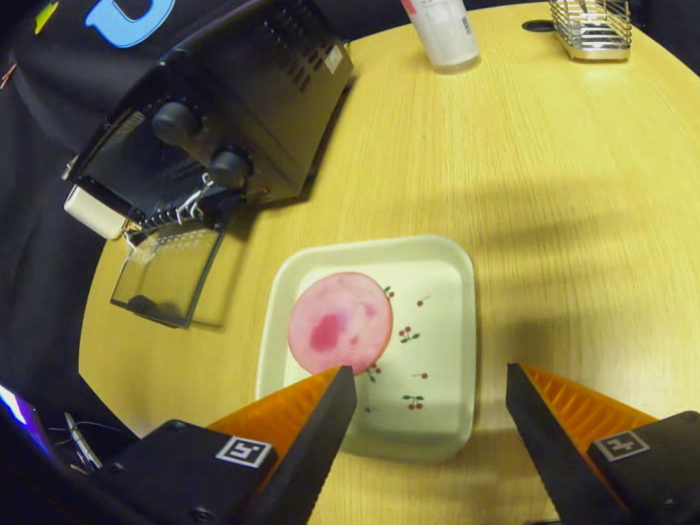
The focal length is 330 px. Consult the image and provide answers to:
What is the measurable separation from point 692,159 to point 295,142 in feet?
1.077

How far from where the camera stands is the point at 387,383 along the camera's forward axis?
185 millimetres

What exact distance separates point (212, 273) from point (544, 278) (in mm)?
306

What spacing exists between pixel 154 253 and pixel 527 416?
1.661 ft

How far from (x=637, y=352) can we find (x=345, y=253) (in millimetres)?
199

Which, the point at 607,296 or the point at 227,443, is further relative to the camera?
the point at 607,296

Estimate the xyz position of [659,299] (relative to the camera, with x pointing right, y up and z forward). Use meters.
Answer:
(0.158, -0.027, 0.113)

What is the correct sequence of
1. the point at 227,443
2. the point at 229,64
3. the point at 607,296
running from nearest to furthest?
1. the point at 227,443
2. the point at 607,296
3. the point at 229,64

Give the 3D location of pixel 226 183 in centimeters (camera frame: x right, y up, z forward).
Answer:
(-10.7, 7.2, 25.7)

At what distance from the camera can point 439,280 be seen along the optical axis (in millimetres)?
198

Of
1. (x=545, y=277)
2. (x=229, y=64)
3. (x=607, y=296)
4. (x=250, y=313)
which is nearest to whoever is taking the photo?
(x=607, y=296)

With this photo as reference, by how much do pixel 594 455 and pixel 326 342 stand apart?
18.0 cm

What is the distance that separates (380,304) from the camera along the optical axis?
0.686 ft

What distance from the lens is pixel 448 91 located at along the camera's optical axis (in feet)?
0.956

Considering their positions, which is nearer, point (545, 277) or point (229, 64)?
point (545, 277)

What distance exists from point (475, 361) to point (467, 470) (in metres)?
0.072

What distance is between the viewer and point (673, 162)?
0.132 meters

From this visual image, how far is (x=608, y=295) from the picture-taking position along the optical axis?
133 mm

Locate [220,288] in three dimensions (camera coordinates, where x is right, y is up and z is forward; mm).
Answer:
(-130, -30, 311)

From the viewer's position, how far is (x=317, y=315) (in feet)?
0.758

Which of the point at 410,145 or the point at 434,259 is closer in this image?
the point at 434,259

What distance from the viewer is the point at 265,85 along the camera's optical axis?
9.16 inches

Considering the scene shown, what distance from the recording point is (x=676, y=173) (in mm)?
128
